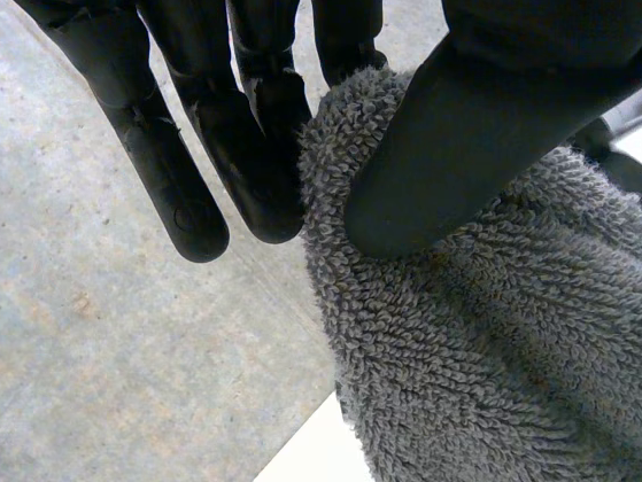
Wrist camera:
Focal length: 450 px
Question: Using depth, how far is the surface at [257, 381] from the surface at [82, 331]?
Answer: 0.301 metres

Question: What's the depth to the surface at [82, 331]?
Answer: 0.730 metres

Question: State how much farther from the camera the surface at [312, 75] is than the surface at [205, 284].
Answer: 0.134 metres

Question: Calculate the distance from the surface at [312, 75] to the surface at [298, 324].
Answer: 0.507 metres

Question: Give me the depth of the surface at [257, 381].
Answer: 0.794 metres

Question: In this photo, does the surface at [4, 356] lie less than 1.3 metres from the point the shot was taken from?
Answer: yes

